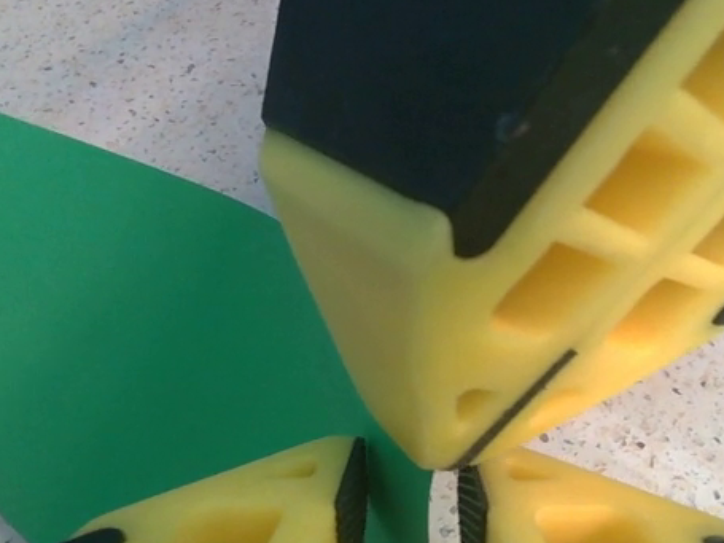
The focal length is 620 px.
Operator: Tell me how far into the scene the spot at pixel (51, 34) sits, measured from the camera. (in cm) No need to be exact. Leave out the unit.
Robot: 34
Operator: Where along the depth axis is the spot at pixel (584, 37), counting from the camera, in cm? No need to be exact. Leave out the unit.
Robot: 4
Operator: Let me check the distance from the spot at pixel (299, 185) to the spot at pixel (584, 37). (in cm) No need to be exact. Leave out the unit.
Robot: 3
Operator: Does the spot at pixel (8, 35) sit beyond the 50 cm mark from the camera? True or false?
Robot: false
